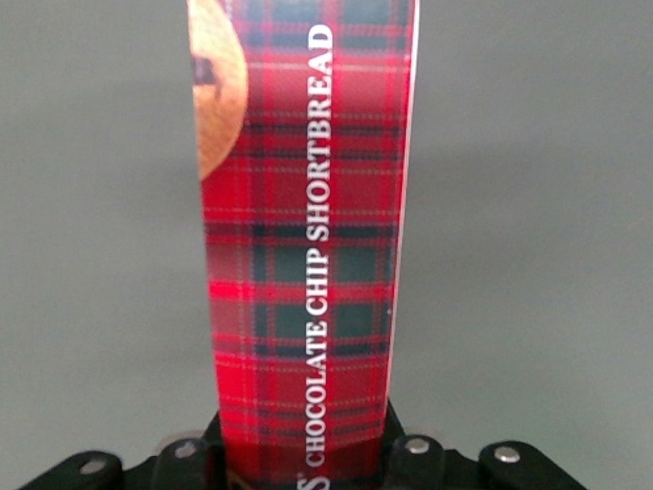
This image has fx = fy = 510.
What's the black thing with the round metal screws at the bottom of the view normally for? Gripping and holding objects
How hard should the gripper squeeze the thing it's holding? Gently, to avoid crushing it
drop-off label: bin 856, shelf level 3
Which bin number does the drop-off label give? The label says bin 856.
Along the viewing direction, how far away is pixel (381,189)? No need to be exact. 10cm.
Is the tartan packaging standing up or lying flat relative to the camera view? It's upright, with its long side running vertically in the view.
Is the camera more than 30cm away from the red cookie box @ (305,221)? No.
